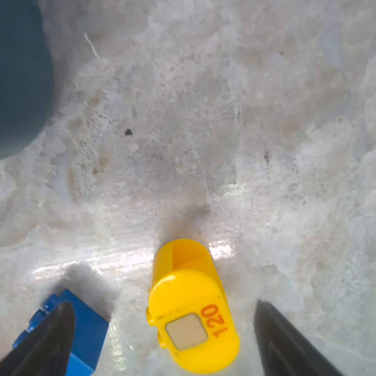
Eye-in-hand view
The gripper's remaining advance to be level with the blue brick at x=91, y=334 is 2.9 centimetres.
To be level with the rounded yellow brick at x=191, y=316, the gripper must still advance 1.9 centimetres.
The left/right gap between the gripper fingers and the rounded yellow brick at x=191, y=316 measures 1.5 centimetres right.
Relative to the gripper, the blue brick at x=91, y=334 is on the left.
